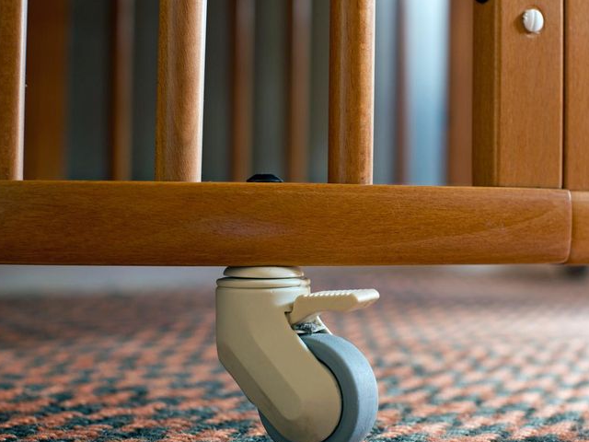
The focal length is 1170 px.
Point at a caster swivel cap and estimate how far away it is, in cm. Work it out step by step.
Pixel: (264, 272)
Opposite edges: (224, 272), (303, 273)
Apparent size = sqrt((303 - 224)**2 + (273 - 272)**2) = 79 px
Physical size ~ 3.3 cm
Distance = focal length * physical size / apparent size = 1170 * 3.3 / 79 = 48.9 cm
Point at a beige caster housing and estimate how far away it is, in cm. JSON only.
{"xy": [295, 359], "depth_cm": 47.2}
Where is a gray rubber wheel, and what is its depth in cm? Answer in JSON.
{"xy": [351, 398], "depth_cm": 46.0}
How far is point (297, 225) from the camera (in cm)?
48.6
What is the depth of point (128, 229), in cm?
47.8
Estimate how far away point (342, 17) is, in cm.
50.8
